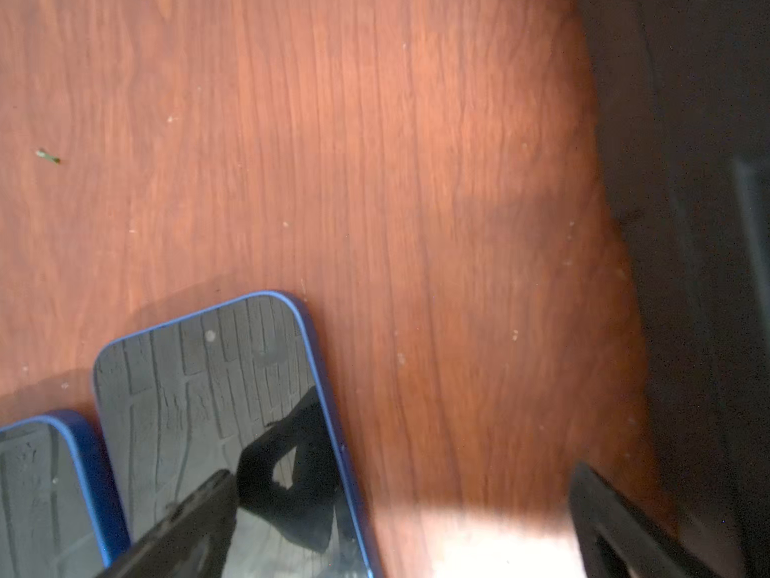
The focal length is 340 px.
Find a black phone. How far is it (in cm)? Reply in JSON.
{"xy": [211, 388], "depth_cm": 11.1}
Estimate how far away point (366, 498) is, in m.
0.108
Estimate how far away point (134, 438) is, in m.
0.111
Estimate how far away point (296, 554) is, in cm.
10.7
